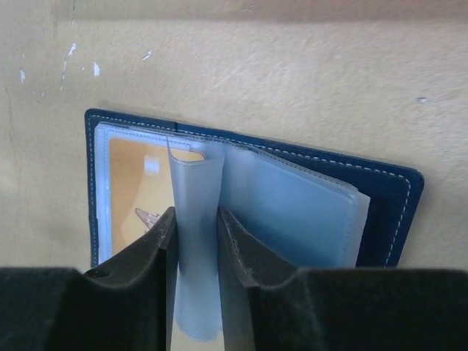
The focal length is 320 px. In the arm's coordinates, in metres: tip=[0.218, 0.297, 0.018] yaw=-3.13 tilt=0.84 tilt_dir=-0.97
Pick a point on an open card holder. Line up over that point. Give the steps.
Open card holder: pixel (390, 193)
Spot straight below the gripper: (208, 207)
Offset right in the image ≈ 0.077 m
Offset up in the image ≈ 0.018 m
Image right, in the arm's axes = (cos(yaw), sin(yaw)) = (cos(-3.13), sin(-3.13)) = (-1.000, -0.012)
Image up, in the arm's axes = (-sin(yaw), cos(yaw)) = (0.012, -1.000)
Move = offset right * image right + offset up * image up = 0.077 * (-1.000, -0.012) + 0.018 * (0.012, -1.000) = (-0.077, -0.019) m
Goal = tip + move = (0.218, 0.297) + (-0.077, -0.019) = (0.141, 0.278) m
Distance to move = sqrt((-0.077)^2 + (-0.019)^2) = 0.079 m
Lined up to begin with (within 0.02 m)? 0.079 >= 0.02, so no
